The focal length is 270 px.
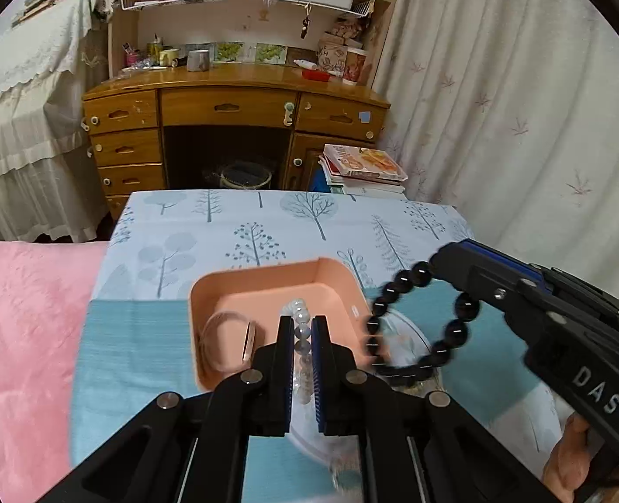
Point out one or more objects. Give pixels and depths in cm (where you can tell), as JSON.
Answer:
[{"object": "black bead bracelet", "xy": [419, 323]}, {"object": "peach tray", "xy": [334, 286], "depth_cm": 32.3}, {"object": "pink blanket", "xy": [15, 332]}, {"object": "pink bangle", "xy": [229, 336]}, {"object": "wooden desk", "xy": [233, 109], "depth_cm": 81.9}, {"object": "pale grey bead bracelet", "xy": [301, 310]}]

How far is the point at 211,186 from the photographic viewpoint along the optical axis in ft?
3.815

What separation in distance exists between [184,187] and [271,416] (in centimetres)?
125.8

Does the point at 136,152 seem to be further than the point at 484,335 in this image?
Yes

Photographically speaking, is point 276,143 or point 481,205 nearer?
point 481,205

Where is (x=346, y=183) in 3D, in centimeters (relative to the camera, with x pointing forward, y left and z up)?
(80.9, -11.6, 21.1)

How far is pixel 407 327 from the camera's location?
31.9cm

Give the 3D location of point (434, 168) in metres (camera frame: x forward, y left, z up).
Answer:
(0.756, -0.397, 0.262)

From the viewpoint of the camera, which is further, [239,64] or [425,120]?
[239,64]

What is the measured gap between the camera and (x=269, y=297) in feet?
1.012

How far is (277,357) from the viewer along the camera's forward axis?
9.2cm

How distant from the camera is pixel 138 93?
0.676 metres

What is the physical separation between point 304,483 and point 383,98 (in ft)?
3.863

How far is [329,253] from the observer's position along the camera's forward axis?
0.379 meters

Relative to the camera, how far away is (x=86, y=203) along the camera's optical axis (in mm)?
899

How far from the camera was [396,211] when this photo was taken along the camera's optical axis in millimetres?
487

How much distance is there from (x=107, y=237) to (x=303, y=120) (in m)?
1.063
